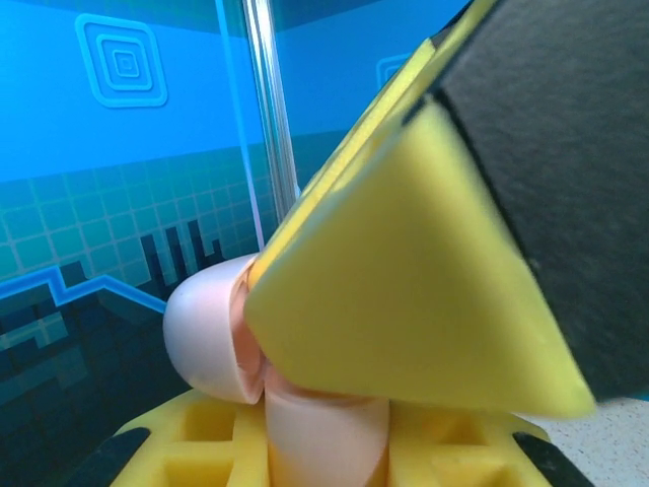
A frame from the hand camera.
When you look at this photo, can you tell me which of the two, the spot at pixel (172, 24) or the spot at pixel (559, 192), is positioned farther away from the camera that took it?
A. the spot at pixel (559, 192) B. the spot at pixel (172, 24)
B. the spot at pixel (172, 24)

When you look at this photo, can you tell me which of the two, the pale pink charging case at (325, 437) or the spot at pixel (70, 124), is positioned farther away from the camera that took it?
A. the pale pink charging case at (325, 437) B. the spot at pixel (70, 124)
B. the spot at pixel (70, 124)

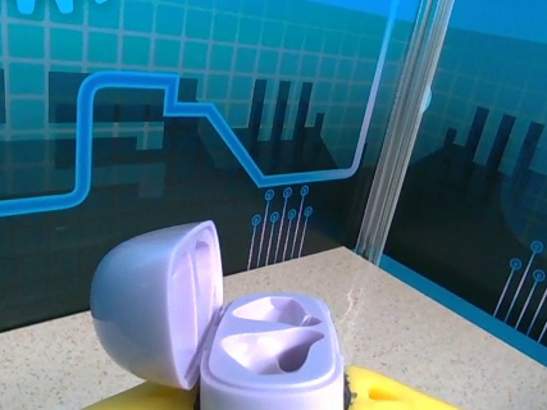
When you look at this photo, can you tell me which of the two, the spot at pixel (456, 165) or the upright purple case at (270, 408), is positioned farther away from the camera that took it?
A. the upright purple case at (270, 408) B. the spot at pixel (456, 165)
B. the spot at pixel (456, 165)

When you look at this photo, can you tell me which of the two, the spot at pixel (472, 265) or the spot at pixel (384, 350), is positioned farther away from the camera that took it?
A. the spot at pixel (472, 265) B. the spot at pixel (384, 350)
A. the spot at pixel (472, 265)

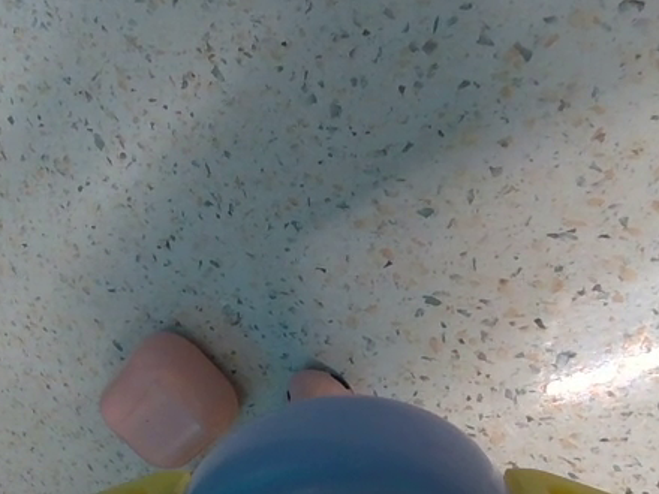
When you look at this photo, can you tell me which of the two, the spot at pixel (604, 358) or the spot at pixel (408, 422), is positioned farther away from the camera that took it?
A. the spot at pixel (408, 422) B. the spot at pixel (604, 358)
B. the spot at pixel (604, 358)

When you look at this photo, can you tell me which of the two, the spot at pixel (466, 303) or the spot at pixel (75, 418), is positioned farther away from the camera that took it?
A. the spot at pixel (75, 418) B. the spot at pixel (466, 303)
A. the spot at pixel (75, 418)

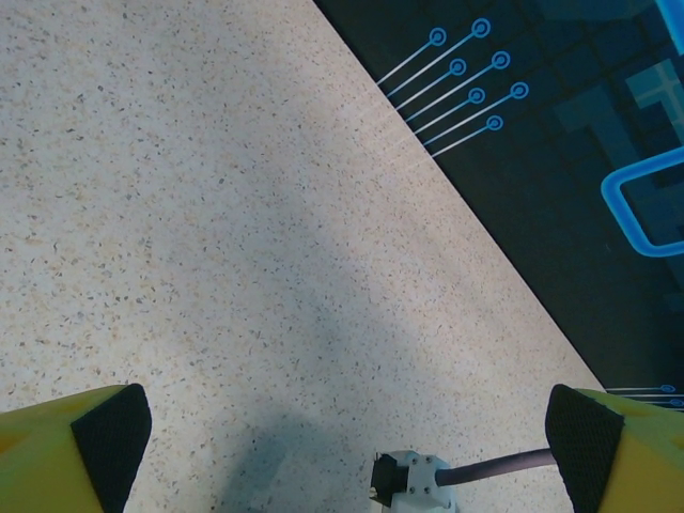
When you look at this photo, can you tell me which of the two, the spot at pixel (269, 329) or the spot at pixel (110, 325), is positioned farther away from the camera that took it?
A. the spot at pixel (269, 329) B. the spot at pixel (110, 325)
A. the spot at pixel (269, 329)

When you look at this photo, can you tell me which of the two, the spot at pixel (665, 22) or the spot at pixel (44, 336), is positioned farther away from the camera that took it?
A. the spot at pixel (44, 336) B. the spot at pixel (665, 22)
B. the spot at pixel (665, 22)

